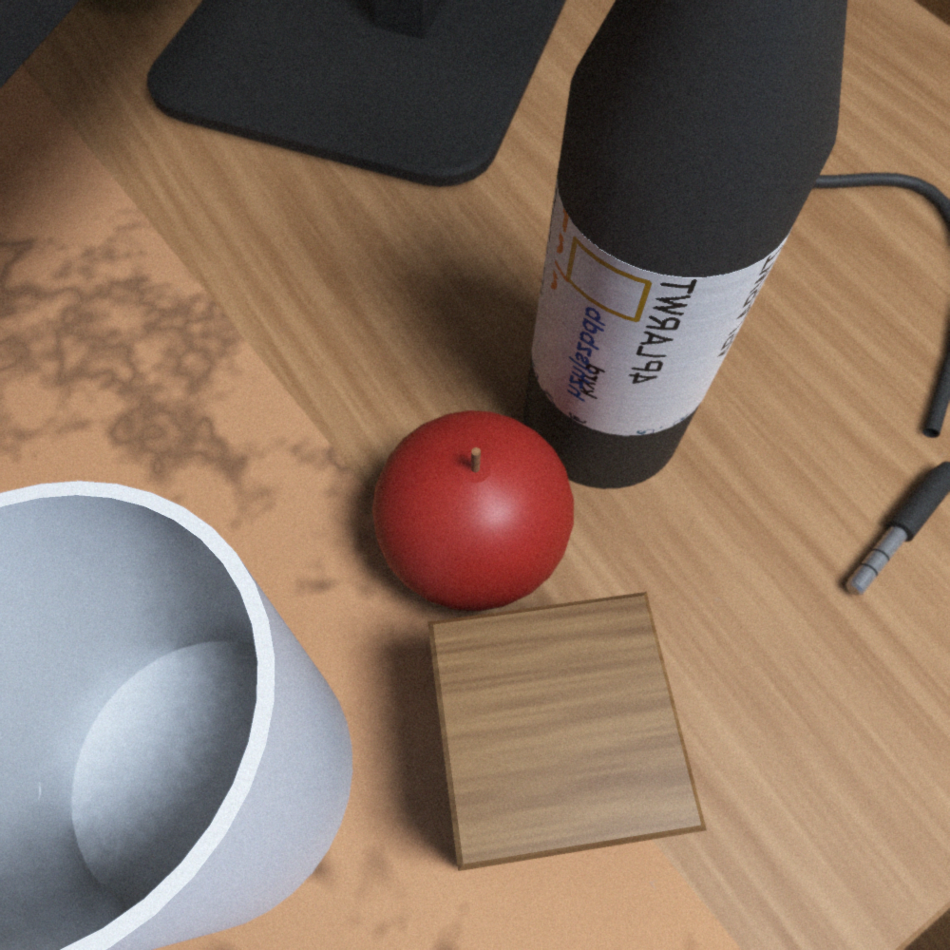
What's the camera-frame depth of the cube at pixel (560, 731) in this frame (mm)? 191
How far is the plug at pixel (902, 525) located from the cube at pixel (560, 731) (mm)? 158
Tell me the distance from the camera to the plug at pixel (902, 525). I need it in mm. 273
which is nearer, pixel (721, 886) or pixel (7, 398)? pixel (721, 886)
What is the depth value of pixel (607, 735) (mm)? 191
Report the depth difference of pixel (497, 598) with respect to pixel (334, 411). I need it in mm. -68
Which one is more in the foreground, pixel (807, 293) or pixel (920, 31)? pixel (807, 293)
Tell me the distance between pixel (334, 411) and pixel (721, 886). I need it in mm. 203
